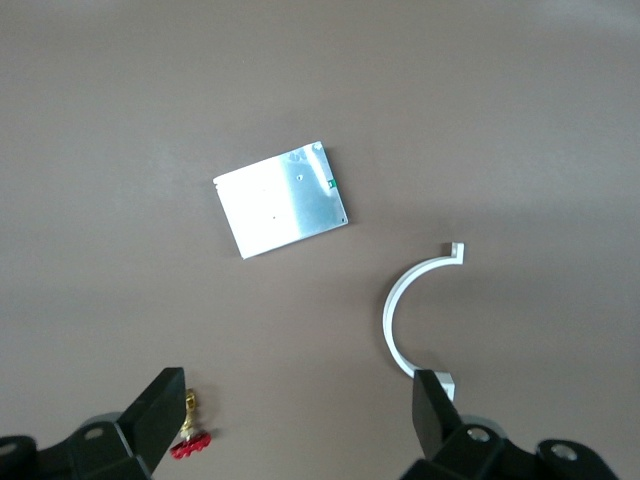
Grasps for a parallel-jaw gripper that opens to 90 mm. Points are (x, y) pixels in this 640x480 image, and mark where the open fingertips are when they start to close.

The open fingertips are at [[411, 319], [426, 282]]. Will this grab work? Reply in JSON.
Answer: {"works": false, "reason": "misses"}

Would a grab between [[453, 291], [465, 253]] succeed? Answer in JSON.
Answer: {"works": false, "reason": "slips"}

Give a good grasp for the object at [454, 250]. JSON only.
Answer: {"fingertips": [[383, 286], [405, 295]]}

